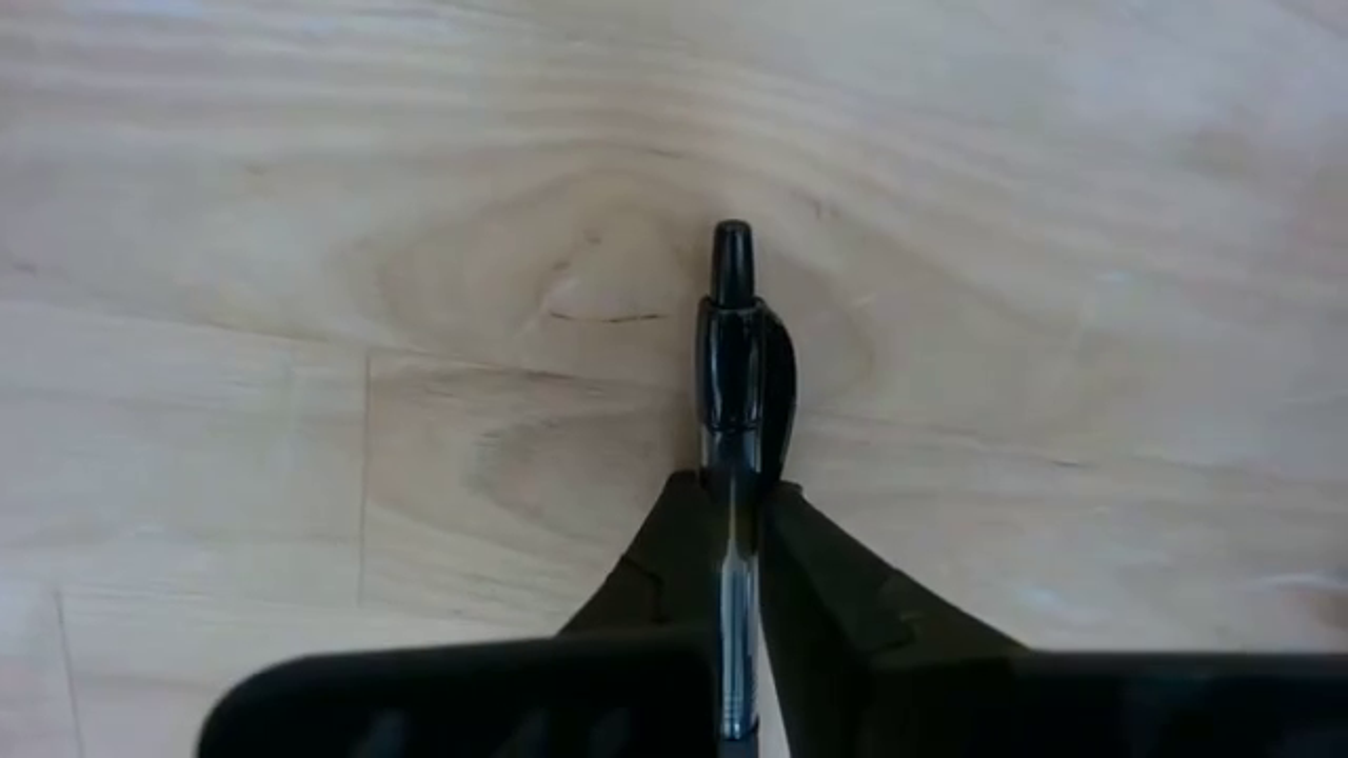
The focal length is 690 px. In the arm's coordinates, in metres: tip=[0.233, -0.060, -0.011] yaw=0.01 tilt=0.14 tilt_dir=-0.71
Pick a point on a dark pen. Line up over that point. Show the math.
Dark pen: at (729, 441)
Where the gripper would land: (742, 505)
Offset right in the picture ≈ -0.004 m
Offset up in the picture ≈ 0.015 m
Picture right, in the arm's axes = (cos(yaw), sin(yaw)) = (cos(0.01), sin(0.01)) = (1.000, 0.010)
Picture up, in the arm's axes = (-sin(yaw), cos(yaw)) = (-0.010, 1.000)
Move = offset right * picture right + offset up * picture up = -0.004 * (1.000, 0.010) + 0.015 * (-0.010, 1.000) = (-0.004, 0.015) m
Target = tip + move = (0.233, -0.060) + (-0.004, 0.015) = (0.229, -0.045) m
Distance to move = sqrt((-0.004)^2 + 0.015^2) = 0.016 m
Lined up already (within 0.02 m)? 0.016 < 0.02, so yes
